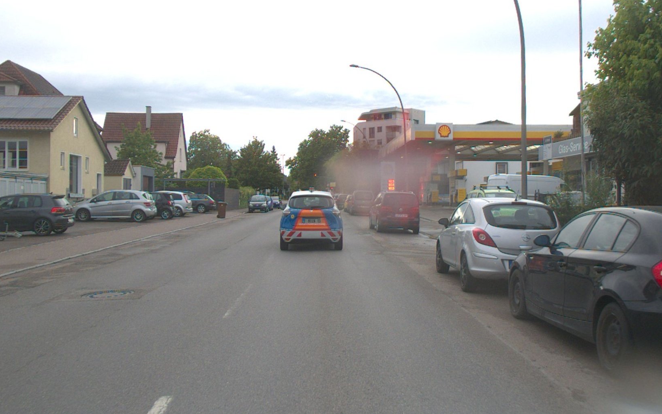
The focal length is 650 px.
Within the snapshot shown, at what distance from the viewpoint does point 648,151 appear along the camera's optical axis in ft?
40.2

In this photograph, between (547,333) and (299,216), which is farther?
(299,216)

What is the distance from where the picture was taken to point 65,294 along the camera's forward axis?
1033 cm

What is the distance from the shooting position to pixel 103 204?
33.9 m

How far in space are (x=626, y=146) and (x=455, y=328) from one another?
7.11 meters

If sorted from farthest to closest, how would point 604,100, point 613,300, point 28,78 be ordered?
point 28,78 > point 604,100 > point 613,300

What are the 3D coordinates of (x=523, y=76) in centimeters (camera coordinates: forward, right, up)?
(1944, 574, 371)

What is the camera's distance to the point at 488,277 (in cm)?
1036

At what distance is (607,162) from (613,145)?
40 cm

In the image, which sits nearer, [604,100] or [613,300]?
[613,300]

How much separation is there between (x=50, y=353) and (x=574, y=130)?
45.0 m

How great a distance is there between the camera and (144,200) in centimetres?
3419

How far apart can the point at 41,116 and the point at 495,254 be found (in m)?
29.7

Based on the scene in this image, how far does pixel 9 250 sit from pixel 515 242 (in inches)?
547

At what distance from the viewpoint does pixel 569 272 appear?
671 cm

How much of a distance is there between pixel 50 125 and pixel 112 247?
1573cm

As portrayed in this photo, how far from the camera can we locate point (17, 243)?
20.2m

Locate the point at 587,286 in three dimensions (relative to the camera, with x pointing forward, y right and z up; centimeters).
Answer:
(619, 242, -71)

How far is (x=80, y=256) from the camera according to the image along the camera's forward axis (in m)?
17.0

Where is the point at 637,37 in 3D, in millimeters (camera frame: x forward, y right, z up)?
(13659, 6435, 3404)

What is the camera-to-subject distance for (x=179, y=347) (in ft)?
21.4

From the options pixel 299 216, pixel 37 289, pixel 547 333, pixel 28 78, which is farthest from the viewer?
pixel 28 78

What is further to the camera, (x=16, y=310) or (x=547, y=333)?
(x=16, y=310)
